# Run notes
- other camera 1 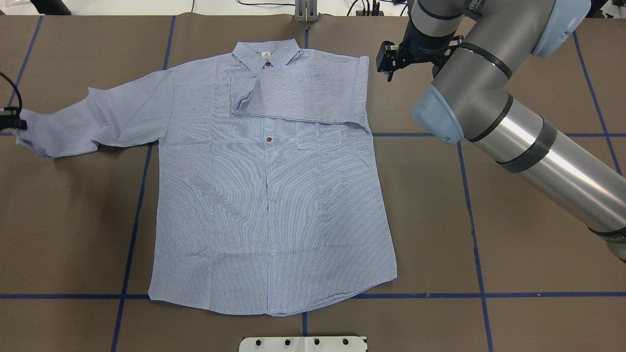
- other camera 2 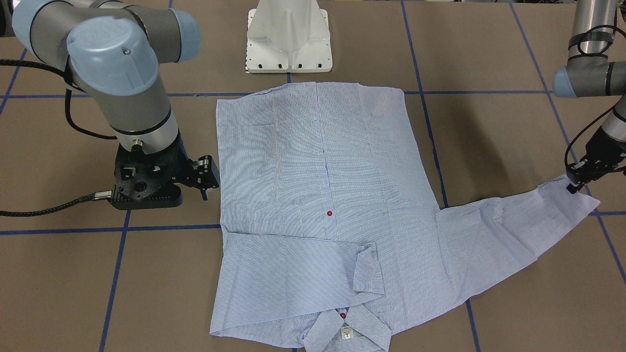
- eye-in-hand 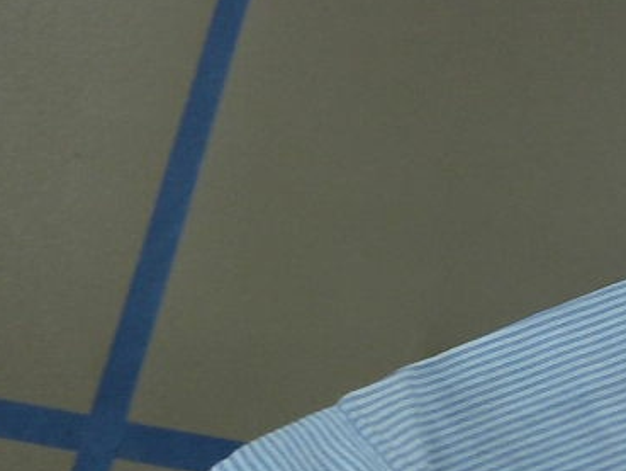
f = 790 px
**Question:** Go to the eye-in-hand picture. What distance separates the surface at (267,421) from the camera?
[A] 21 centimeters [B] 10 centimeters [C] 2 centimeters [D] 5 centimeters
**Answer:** A

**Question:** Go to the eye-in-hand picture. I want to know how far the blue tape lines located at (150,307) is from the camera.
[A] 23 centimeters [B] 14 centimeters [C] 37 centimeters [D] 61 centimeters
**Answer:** A

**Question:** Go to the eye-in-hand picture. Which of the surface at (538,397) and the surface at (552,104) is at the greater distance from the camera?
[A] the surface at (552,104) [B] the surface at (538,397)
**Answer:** A

